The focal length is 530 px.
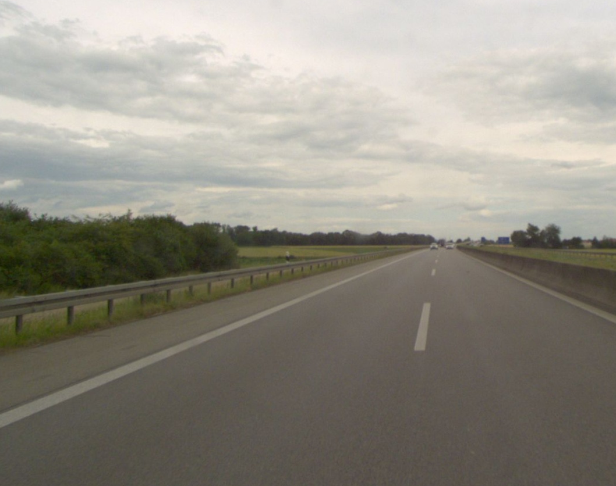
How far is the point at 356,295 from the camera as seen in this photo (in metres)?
17.0

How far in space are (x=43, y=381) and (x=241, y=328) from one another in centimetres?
412

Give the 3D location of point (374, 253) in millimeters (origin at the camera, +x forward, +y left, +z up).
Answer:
(56289, -7556, -1102)

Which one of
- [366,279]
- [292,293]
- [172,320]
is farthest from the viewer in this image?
[366,279]

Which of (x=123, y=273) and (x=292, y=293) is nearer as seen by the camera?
(x=292, y=293)

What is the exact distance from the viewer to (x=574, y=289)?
13.3 meters

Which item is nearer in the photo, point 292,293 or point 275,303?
point 275,303

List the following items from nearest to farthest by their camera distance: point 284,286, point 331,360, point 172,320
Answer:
point 331,360 → point 172,320 → point 284,286

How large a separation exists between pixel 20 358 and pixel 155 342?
1893 mm

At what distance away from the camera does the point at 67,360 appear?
921 cm

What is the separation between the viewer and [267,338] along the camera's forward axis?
32.8 ft

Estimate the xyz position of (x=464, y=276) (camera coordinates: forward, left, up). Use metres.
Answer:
(23.64, -7.37, -1.56)

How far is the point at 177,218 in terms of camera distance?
222 feet

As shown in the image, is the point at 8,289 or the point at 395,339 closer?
the point at 395,339

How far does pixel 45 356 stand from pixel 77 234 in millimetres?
42195

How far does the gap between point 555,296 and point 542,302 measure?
1579mm

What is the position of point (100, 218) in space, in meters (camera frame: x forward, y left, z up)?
(50.17, 16.61, 2.01)

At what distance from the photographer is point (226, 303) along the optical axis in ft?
54.1

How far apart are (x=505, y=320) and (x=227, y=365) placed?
5756 millimetres

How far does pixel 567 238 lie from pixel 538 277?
59661 millimetres

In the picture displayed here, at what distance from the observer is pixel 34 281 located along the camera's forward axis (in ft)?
134

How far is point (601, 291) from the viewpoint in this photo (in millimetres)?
11190

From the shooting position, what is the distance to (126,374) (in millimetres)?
7824
